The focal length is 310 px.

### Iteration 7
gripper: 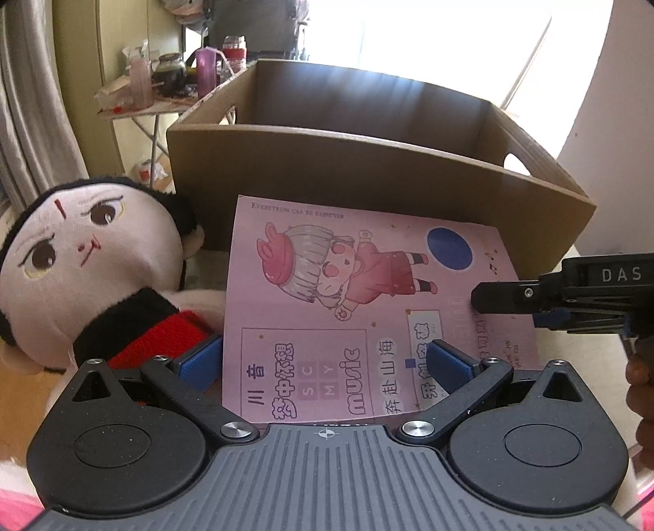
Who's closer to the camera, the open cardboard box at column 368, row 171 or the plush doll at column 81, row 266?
plush doll
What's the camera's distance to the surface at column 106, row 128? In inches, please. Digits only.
35.6
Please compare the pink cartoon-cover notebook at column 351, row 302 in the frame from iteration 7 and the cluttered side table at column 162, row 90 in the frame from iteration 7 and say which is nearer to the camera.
pink cartoon-cover notebook
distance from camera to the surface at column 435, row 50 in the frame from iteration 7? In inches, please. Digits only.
63.7

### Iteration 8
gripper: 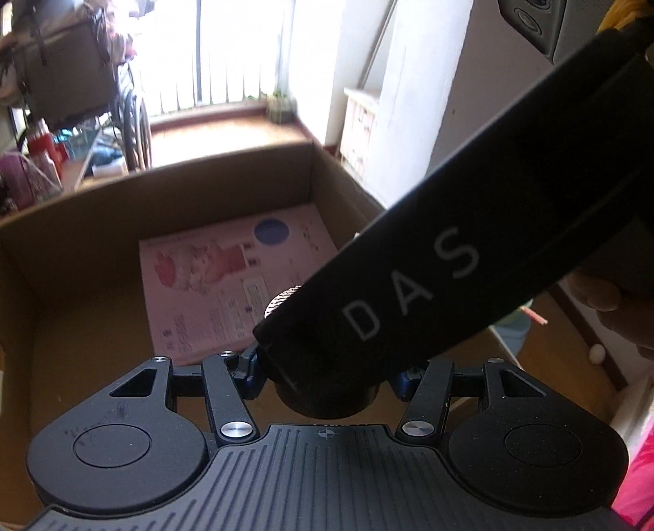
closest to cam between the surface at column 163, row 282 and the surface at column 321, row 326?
surface at column 321, row 326
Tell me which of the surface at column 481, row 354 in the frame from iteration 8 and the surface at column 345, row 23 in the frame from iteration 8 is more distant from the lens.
surface at column 345, row 23 in the frame from iteration 8

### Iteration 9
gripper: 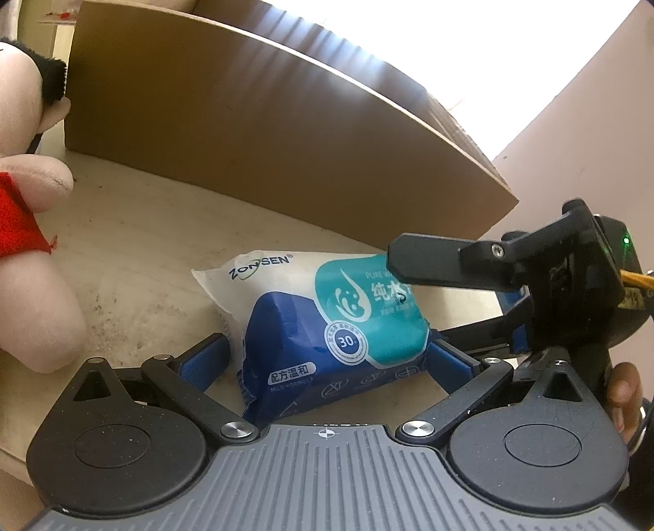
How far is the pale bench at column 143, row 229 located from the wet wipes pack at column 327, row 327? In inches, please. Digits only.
5.1
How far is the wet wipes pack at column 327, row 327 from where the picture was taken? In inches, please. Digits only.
4.7
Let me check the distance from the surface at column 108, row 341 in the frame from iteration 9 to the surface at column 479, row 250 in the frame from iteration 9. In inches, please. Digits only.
6.8
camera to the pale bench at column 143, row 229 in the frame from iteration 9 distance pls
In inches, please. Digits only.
6.5
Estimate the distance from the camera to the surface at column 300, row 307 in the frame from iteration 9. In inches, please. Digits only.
4.7
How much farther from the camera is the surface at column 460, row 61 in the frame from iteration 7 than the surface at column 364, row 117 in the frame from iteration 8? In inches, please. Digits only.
10.0
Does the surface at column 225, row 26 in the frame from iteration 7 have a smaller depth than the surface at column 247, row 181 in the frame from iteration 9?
no
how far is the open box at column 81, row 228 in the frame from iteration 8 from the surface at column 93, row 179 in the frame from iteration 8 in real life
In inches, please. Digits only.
63.9
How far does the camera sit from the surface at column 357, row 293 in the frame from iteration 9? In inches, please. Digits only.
5.2
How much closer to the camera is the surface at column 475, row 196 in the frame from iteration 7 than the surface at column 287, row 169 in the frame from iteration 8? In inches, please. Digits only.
3.8
